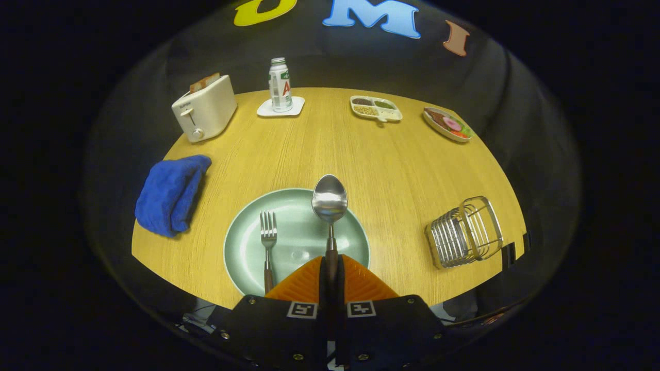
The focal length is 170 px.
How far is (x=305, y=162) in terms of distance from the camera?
0.345 meters

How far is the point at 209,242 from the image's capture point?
0.226 meters

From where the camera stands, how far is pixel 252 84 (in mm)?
488

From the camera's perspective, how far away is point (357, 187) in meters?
0.324

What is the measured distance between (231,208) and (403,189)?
0.348 meters

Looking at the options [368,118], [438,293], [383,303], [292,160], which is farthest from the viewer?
[368,118]

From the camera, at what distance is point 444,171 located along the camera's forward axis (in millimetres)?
361

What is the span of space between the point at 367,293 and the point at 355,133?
1.354 ft

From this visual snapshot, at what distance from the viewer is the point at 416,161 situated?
1.222ft

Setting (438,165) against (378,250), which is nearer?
(378,250)

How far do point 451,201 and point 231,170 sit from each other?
0.507 meters

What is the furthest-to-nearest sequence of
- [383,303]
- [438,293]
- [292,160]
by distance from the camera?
[292,160], [438,293], [383,303]

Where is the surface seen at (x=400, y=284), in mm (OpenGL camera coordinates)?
(110, -185, -215)

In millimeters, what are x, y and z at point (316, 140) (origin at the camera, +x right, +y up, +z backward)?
(-44, 134, -390)

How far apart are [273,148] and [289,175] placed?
105 mm

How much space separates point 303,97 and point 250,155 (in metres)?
0.353

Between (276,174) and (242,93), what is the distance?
1.865ft

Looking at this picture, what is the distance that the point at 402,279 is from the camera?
22.1cm

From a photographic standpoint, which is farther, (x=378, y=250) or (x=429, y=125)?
(x=429, y=125)

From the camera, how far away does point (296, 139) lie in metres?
0.386

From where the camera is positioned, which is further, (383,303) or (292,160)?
(292,160)

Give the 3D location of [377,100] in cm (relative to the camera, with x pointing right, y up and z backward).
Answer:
(15.1, 35.7, -49.9)

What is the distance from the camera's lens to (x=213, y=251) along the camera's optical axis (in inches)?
8.58
